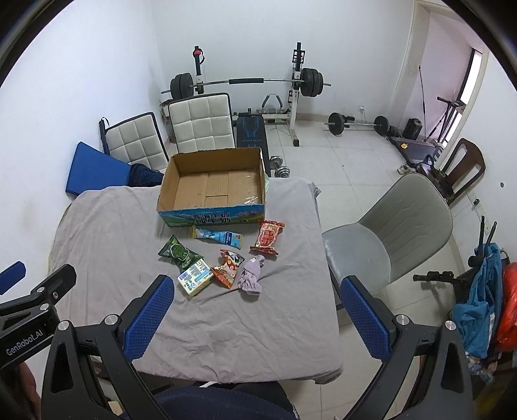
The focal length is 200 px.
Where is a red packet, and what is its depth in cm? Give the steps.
Pixel: (268, 237)
Opposite edges: (263, 253), (271, 220)
Apparent size = √((271 - 263)² + (253 - 220)²) = 34 px
Physical size ≈ 10.2 cm
Distance = focal length × physical size / apparent size = 200 × 10.2 / 34 = 60.0 cm
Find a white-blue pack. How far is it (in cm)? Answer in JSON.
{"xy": [195, 278], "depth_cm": 48.3}
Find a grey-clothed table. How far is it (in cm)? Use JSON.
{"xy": [107, 226], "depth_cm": 60.5}
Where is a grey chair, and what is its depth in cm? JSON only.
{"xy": [388, 233], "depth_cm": 82.9}
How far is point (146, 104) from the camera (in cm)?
137.5
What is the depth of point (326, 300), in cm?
48.7
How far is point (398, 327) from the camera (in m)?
0.063
